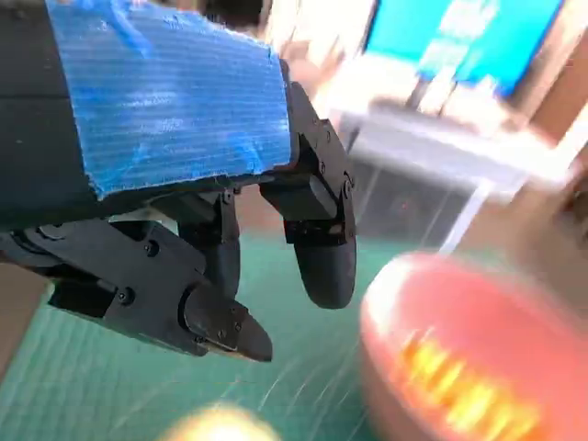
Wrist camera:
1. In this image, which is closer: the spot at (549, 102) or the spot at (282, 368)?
spot at (282, 368)
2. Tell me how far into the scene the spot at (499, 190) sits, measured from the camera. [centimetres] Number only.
103.5
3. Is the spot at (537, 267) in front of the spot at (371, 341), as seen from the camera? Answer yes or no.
no
